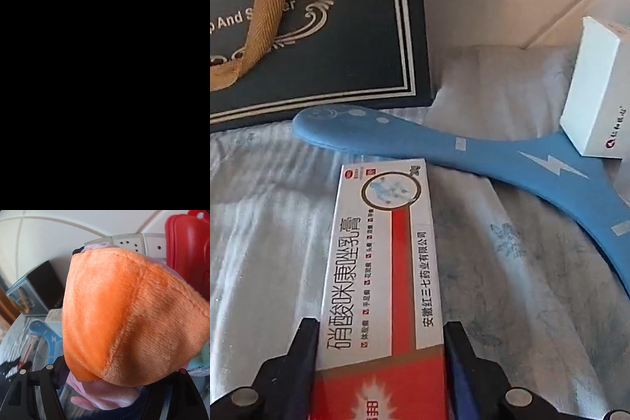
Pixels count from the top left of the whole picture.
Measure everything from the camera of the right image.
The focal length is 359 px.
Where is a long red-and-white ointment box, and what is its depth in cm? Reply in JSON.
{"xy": [385, 253], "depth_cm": 12.3}
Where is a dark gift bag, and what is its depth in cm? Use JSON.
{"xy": [263, 20], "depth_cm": 18.4}
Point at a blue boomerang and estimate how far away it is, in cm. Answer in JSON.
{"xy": [554, 171], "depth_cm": 16.2}
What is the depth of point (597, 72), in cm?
14.2
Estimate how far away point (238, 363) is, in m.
0.126
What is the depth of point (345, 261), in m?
0.124
